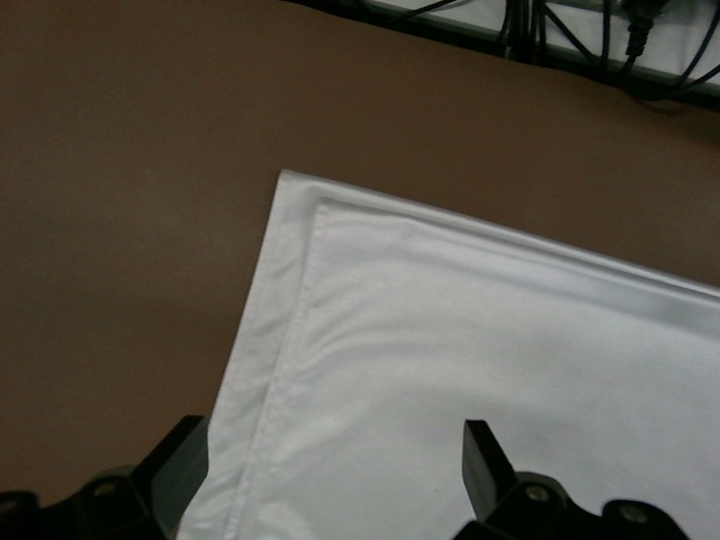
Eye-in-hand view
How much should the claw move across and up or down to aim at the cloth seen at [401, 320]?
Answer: I'd say 1.7 inches right and 0.1 inches up.
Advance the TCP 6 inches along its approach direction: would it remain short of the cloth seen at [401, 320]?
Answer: yes
